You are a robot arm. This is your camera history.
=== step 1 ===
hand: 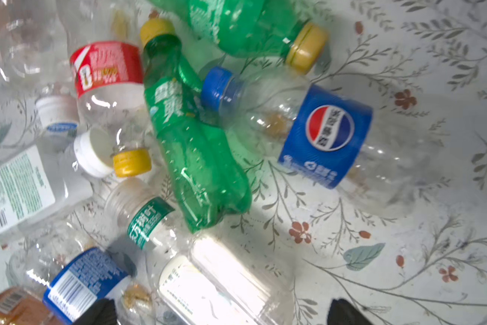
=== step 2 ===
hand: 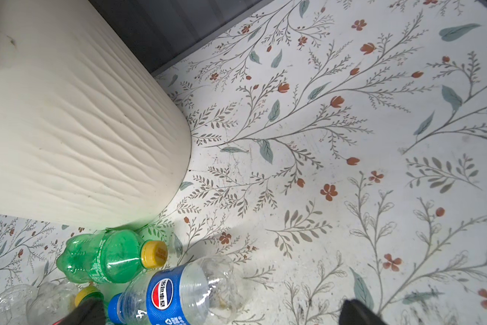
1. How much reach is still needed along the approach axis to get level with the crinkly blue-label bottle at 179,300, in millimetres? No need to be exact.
98 mm
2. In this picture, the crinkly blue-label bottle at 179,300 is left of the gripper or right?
left
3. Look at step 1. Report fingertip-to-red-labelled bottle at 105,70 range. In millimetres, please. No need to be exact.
172 mm
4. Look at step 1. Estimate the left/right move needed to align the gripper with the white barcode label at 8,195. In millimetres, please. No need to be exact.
197 mm left
